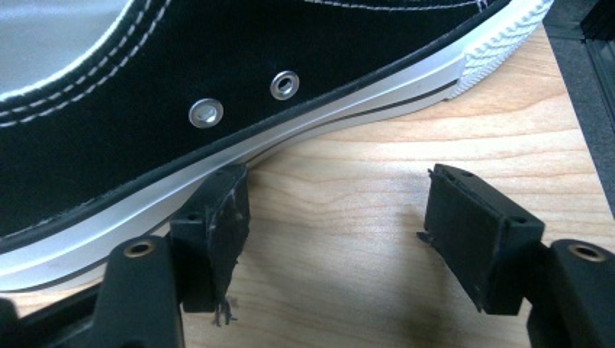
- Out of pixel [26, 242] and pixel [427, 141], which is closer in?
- Pixel [26, 242]
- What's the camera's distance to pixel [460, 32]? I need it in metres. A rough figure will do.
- Around 0.11 metres
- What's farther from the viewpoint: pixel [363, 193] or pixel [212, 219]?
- Pixel [363, 193]
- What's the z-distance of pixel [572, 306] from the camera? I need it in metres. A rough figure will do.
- Around 0.05 metres
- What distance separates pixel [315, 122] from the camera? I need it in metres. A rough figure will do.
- Around 0.11 metres
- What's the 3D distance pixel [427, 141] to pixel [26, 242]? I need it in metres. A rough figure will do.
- Around 0.14 metres
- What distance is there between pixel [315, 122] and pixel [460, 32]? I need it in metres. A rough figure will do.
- Around 0.06 metres
